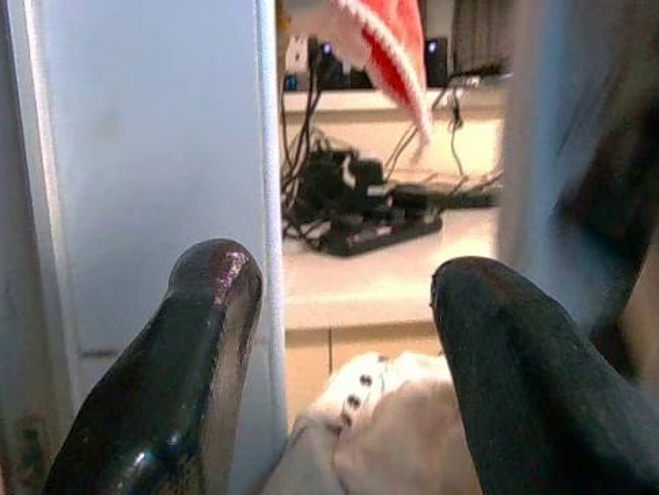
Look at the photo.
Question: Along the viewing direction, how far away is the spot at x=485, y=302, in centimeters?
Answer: I'd estimate 8.4 centimeters.

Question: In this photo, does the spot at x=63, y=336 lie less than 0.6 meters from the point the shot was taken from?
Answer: yes

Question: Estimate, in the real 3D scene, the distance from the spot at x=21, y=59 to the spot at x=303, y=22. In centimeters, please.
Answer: The distance is about 20.2 centimeters.

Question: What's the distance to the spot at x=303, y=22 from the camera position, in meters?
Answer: It's roughly 0.407 meters from the lens.

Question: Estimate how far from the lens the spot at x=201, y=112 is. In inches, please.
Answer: Estimated at 12.9 inches.

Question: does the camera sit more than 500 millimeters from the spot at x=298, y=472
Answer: no

